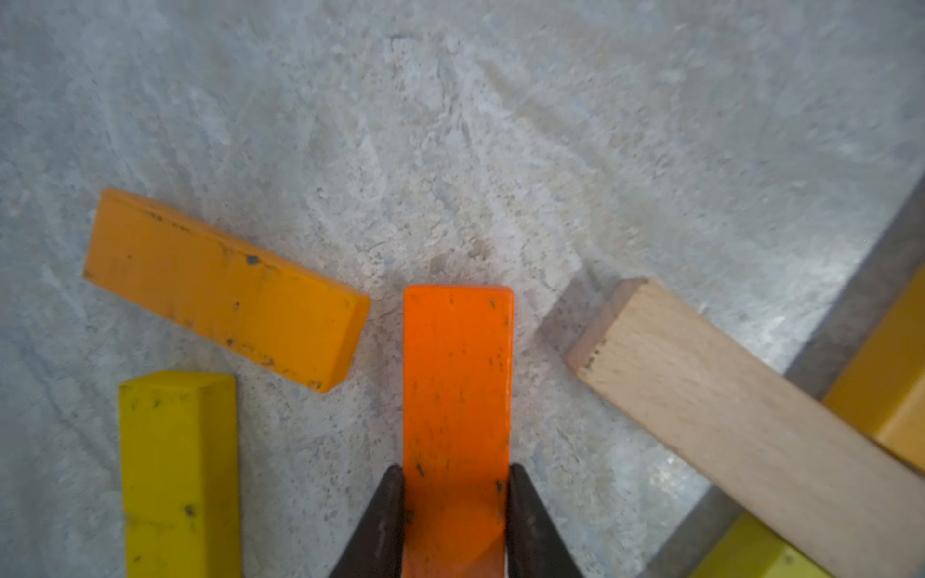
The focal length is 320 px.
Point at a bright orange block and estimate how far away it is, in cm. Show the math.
Position in the image: (456, 400)
Edge pixels: (403, 431), (509, 431)
Apparent size = 509 - 403 = 106 px
Physical size ~ 2.8 cm
Distance from the camera = focal length * physical size / apparent size = 320 * 2.8 / 106 = 8.5 cm
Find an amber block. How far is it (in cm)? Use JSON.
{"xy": [225, 290], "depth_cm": 9.4}
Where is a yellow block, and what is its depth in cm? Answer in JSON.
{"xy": [181, 476], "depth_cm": 9.8}
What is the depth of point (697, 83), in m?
0.088
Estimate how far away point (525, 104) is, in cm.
9.4
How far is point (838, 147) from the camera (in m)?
0.084
